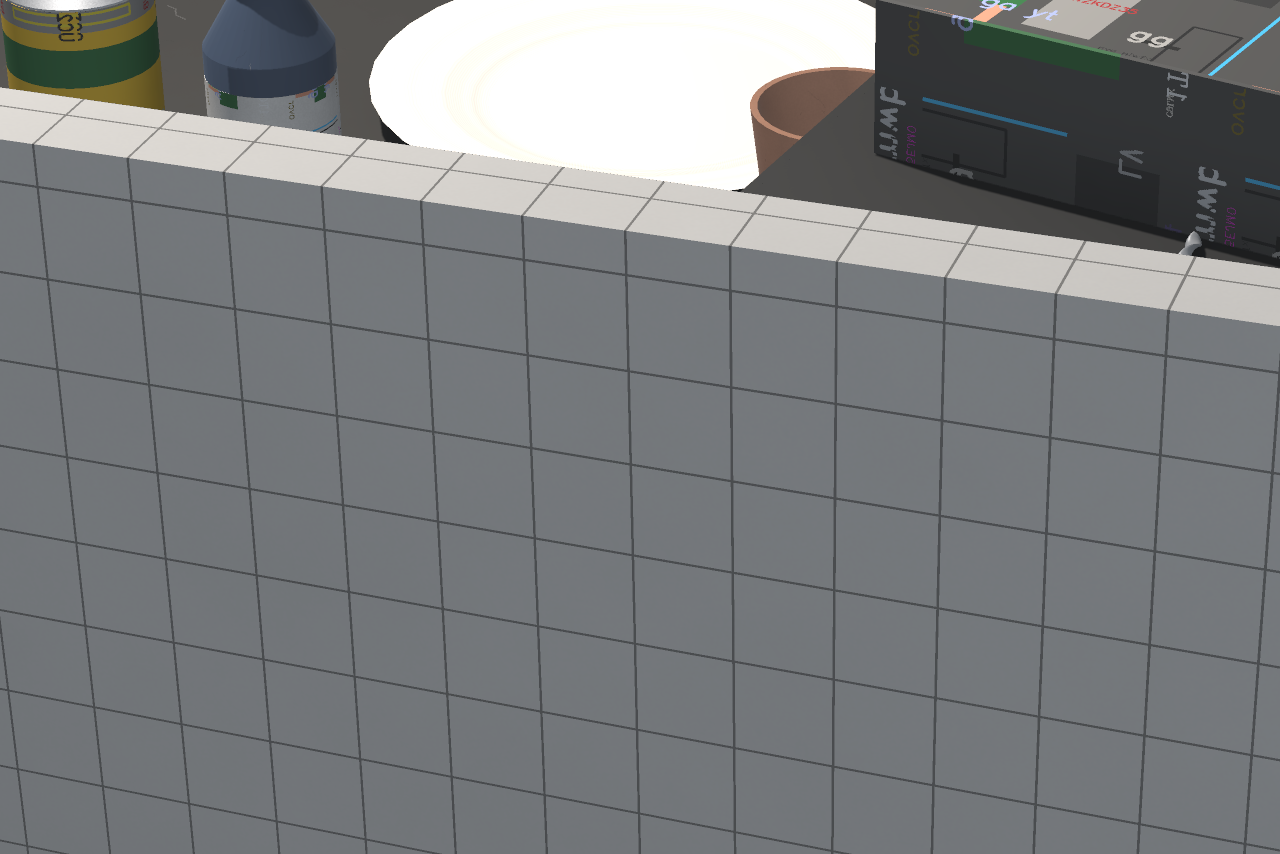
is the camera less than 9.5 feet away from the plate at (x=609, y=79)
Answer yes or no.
Yes
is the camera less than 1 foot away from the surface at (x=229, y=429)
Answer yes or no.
No
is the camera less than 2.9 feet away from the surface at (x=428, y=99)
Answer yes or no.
No
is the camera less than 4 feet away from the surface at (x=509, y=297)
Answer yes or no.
Yes
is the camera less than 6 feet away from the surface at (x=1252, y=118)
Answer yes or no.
Yes
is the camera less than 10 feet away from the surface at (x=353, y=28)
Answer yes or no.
Yes
